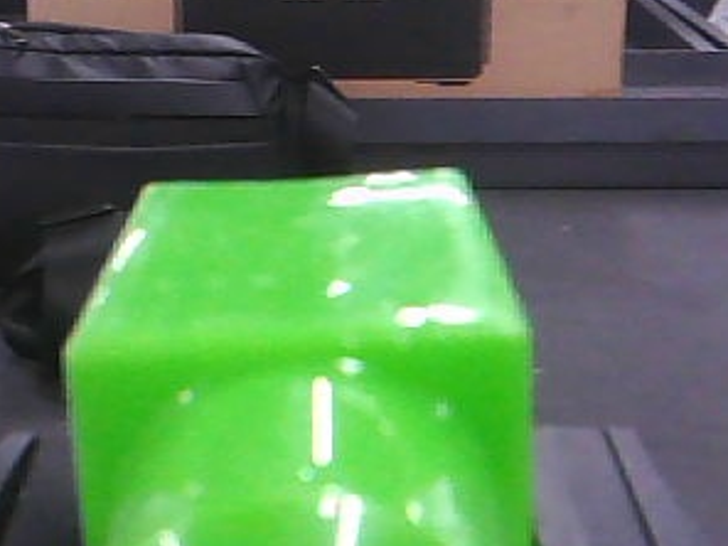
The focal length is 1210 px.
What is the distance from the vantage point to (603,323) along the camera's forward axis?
753 mm

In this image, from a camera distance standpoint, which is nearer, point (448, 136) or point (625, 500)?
point (625, 500)

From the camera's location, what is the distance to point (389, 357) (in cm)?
9.1

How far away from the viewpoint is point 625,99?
0.923 metres

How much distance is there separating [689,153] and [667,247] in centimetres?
12.0

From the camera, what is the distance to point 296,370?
90 mm

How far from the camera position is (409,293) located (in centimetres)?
9.6

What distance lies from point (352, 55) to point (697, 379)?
0.370m

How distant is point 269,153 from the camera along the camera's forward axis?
0.801 m

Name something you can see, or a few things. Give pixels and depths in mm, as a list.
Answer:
- glossy green block [298,443]: 86 mm

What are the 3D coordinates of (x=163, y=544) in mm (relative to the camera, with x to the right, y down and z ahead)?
(-13, 18, 83)

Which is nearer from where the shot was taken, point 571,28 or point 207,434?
point 207,434

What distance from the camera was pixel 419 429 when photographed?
8.9 cm

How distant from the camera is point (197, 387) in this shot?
0.091m

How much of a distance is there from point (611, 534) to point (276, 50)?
2.757ft

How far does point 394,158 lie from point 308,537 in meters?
0.855

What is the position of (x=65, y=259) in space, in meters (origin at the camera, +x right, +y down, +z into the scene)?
(-0.161, -0.007, 0.647)

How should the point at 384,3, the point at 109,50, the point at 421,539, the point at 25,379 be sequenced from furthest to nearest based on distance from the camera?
the point at 384,3, the point at 109,50, the point at 25,379, the point at 421,539
